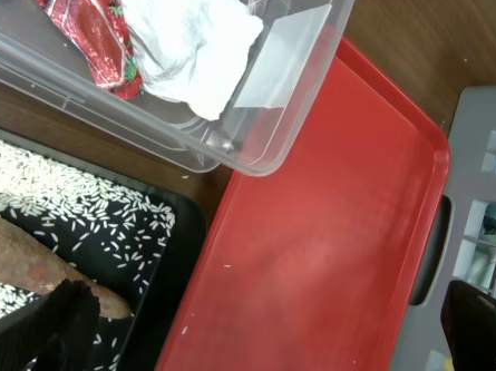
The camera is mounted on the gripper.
- how far should the hand go to the side and up or down to be in front of the red tray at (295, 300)
- right: 1.0 inches; down: 8.0 inches
